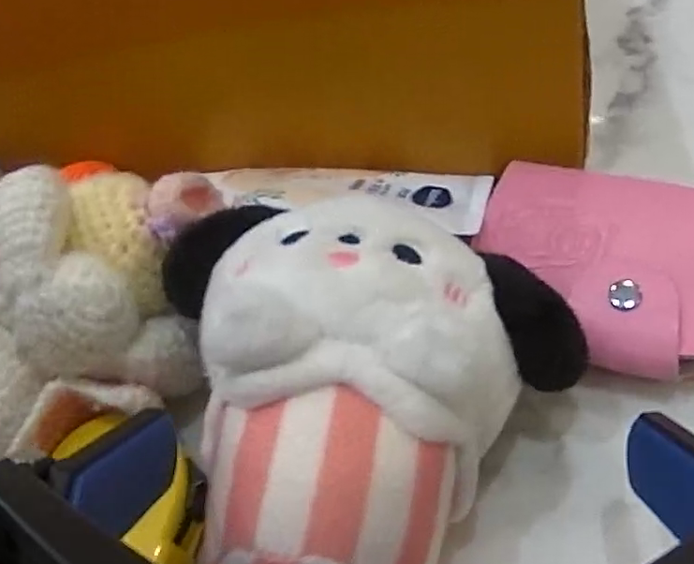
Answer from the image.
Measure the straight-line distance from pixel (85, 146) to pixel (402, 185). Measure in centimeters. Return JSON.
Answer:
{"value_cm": 13.9}
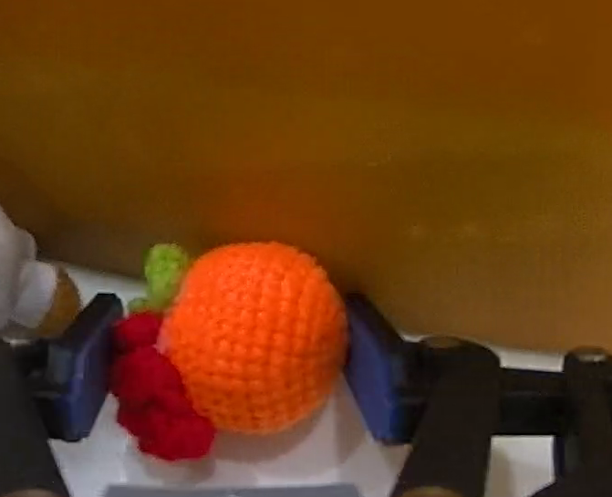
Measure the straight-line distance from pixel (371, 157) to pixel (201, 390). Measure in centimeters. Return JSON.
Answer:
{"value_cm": 5.2}
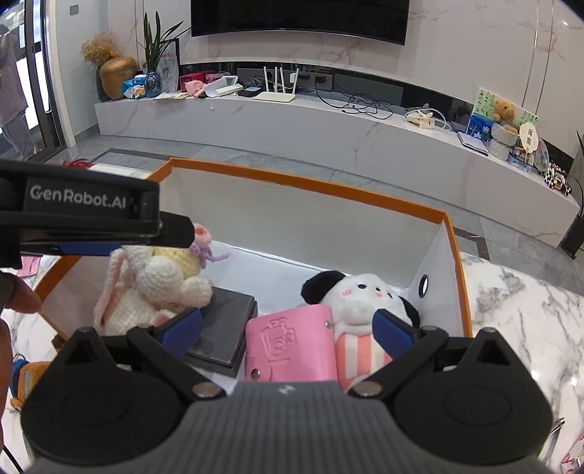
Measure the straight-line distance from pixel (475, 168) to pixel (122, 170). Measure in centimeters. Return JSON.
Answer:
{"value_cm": 137.9}
